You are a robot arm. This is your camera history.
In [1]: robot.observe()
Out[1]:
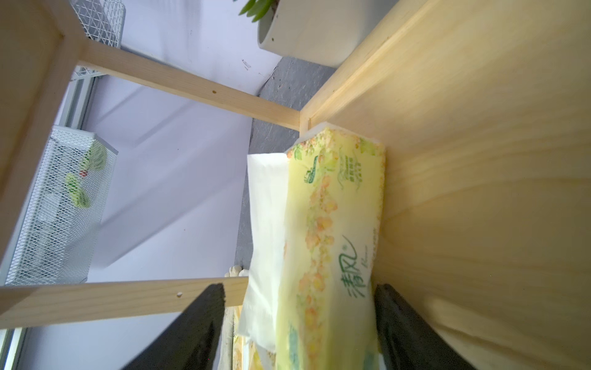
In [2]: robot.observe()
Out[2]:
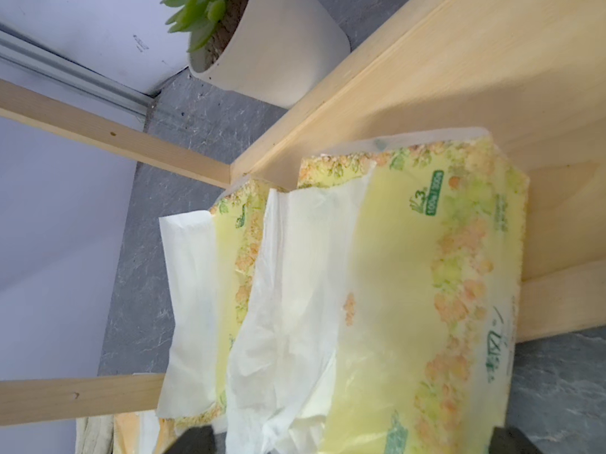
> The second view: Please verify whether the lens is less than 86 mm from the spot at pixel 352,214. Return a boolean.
false
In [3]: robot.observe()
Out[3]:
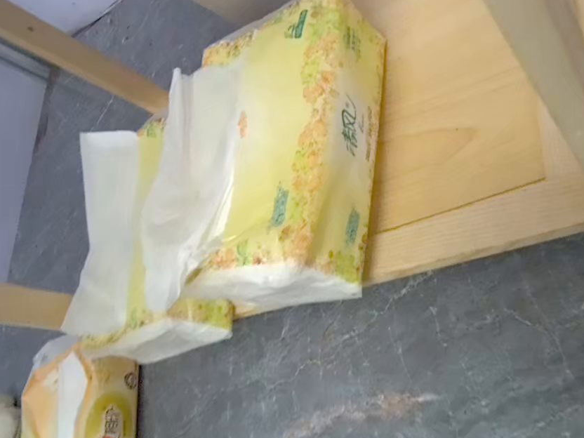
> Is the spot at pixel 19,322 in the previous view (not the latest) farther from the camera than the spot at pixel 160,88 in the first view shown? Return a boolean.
true
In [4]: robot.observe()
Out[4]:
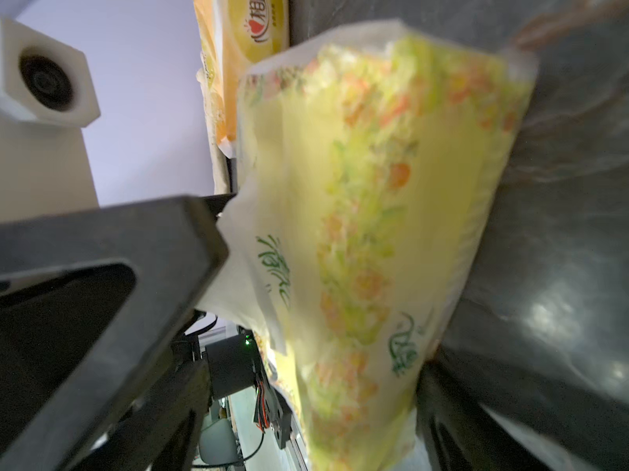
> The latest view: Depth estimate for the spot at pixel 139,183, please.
~466 mm
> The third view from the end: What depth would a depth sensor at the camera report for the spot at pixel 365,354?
~126 mm
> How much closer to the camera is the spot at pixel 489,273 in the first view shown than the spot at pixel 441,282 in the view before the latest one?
134 mm
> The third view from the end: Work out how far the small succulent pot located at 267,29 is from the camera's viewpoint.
~235 mm
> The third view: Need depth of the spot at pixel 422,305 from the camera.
~211 mm
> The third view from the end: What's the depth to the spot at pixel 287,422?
~146 mm
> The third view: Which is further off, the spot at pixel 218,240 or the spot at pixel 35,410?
the spot at pixel 35,410
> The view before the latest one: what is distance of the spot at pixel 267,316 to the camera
~284 mm
